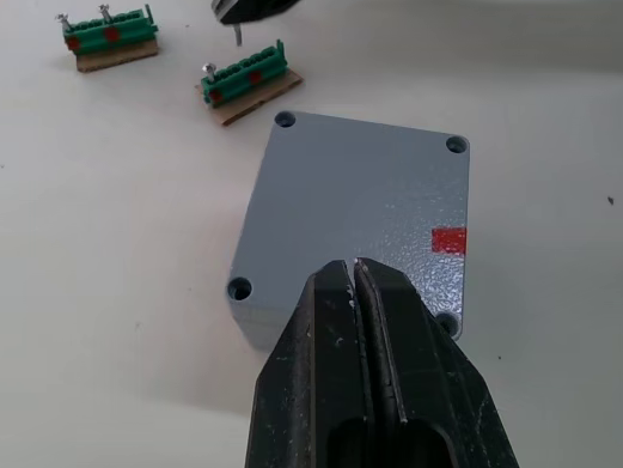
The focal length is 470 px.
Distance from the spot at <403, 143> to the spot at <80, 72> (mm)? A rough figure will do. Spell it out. one hundred ninety-eight millimetres
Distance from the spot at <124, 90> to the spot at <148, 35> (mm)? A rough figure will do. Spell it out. thirty-three millimetres
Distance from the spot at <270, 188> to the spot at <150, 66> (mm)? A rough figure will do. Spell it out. one hundred fifty-three millimetres
